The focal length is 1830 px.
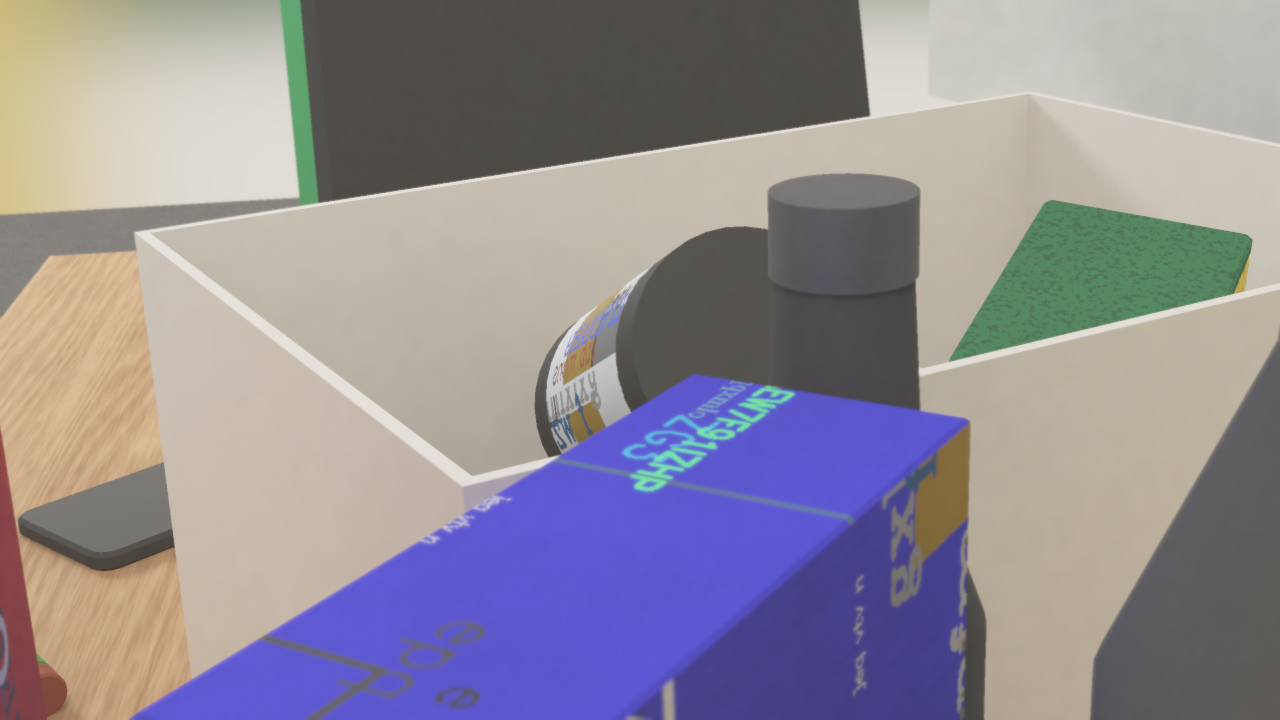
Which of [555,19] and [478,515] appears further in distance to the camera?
[555,19]

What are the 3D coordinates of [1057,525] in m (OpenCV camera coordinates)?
(0.108, 0.043, 0.475)

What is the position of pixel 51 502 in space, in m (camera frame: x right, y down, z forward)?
(-0.259, 0.063, 0.804)

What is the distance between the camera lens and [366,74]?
113.1 centimetres

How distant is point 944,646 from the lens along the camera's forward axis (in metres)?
0.33

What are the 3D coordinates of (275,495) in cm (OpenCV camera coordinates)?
(-10.2, 3.8, 51.0)

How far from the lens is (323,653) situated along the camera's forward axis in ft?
0.81

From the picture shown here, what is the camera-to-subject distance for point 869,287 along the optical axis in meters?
0.35

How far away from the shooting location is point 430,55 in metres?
1.14

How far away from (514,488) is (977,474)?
0.19 metres

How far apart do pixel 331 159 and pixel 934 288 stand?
48.3 centimetres

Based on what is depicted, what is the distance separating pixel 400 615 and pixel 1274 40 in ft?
15.99

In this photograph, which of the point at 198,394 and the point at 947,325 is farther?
the point at 947,325

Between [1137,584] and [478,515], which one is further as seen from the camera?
[478,515]

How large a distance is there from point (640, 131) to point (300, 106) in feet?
6.34

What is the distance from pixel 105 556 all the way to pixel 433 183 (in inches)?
17.20

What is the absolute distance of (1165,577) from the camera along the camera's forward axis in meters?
0.25

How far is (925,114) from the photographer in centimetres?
74.3

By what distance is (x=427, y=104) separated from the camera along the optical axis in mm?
1135

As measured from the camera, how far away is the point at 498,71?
114.3 cm

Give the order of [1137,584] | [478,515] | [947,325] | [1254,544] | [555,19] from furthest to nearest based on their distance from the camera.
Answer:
1. [555,19]
2. [947,325]
3. [478,515]
4. [1137,584]
5. [1254,544]

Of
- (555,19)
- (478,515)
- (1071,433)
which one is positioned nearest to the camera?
(478,515)
